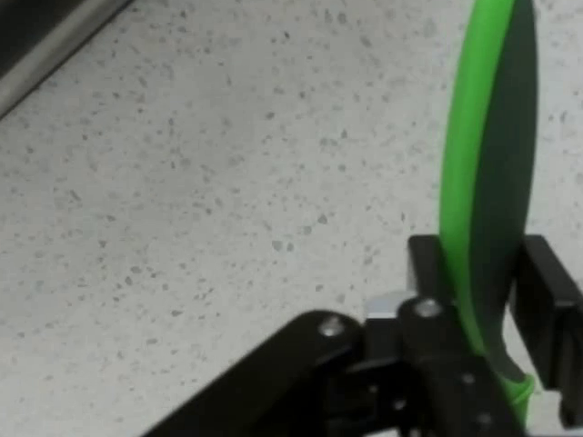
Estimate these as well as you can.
distance from camera to the point at 274,111 (millimetres)? Answer: 221 millimetres
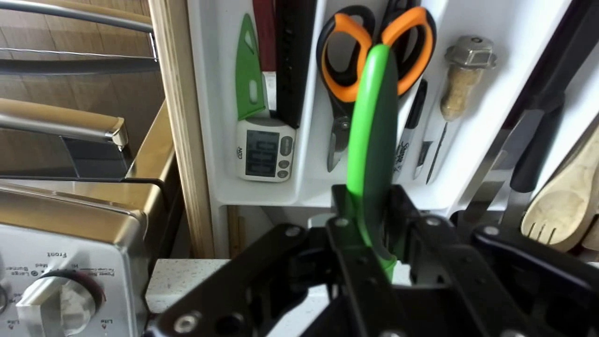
distance from camera to the wooden utensil at 557,210 (millimetres)? Answer: 397 millimetres
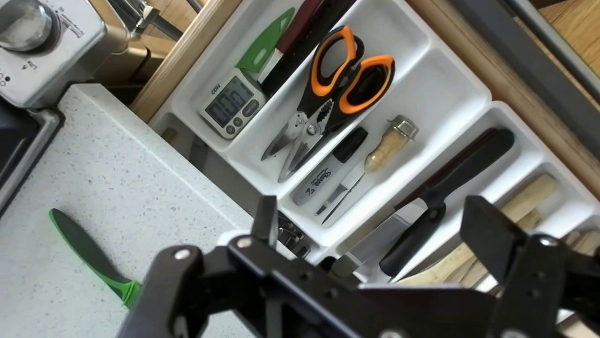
distance from camera to the white utensil tray at 372,208 (millimetres)? Answer: 438 millimetres
